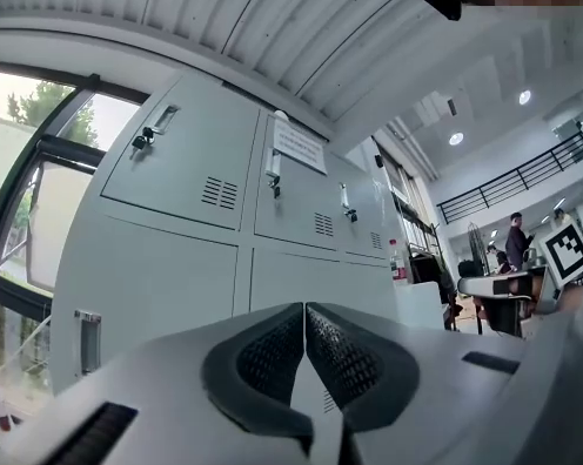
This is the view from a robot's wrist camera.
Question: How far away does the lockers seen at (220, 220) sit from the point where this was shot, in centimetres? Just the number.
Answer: 33.0

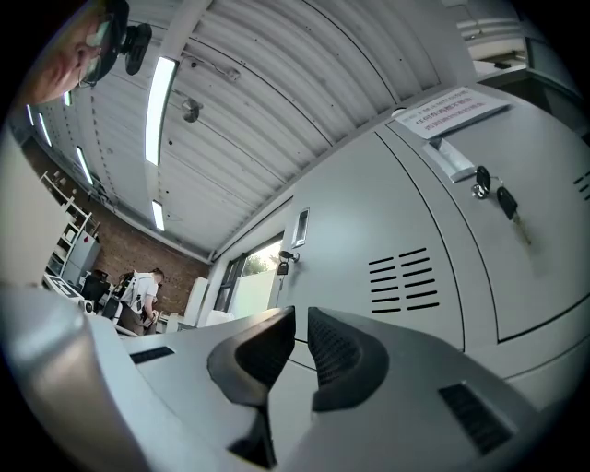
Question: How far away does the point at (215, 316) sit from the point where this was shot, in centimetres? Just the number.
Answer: 119.2

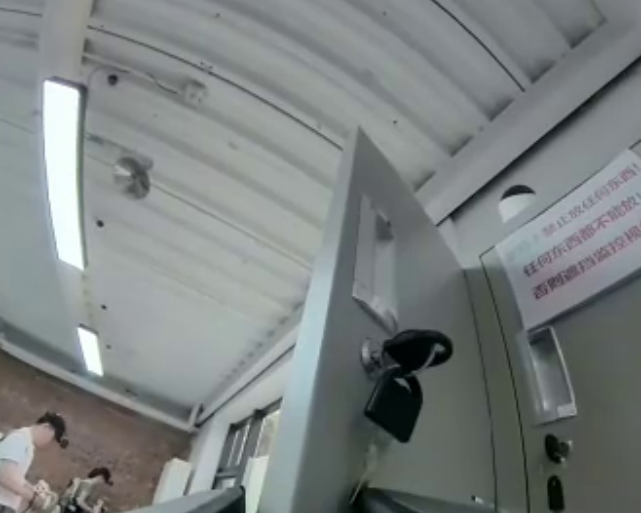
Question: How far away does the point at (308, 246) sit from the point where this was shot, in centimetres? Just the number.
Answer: 184.7

